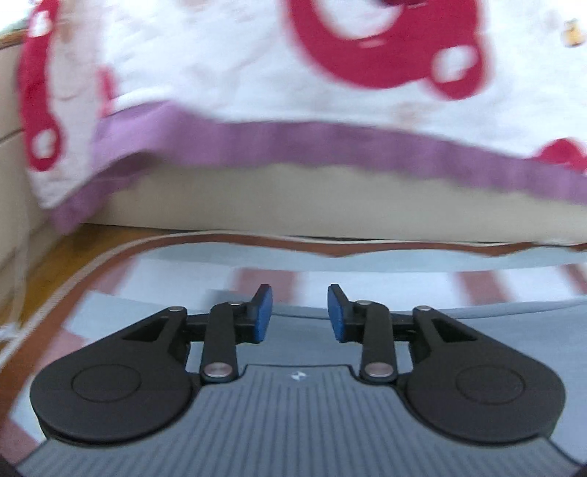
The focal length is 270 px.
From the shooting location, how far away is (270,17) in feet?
0.656

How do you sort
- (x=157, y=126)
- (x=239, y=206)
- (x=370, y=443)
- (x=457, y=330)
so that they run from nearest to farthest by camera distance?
(x=370, y=443), (x=457, y=330), (x=157, y=126), (x=239, y=206)

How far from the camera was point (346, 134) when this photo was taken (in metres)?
0.265

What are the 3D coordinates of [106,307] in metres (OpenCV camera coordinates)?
(-0.210, 0.086, 0.243)

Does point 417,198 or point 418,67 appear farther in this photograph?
point 417,198

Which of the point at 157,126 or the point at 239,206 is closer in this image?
the point at 157,126

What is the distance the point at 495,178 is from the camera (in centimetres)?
26.5

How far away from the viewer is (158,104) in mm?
158

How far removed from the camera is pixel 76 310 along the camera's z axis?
0.233 metres

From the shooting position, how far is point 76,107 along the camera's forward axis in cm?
24.3

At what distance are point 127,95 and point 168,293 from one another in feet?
0.650

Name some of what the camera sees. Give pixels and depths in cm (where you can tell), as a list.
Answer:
- white cover (239, 73): 23.0 cm
- grey-blue garment (477, 319)

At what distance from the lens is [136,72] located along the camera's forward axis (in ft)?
0.536

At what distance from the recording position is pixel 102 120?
0.156 meters

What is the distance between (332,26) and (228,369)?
269mm

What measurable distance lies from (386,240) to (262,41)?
0.852ft

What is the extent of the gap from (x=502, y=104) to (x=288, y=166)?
10.11 inches

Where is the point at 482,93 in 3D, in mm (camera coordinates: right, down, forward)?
(195, -144, 210)
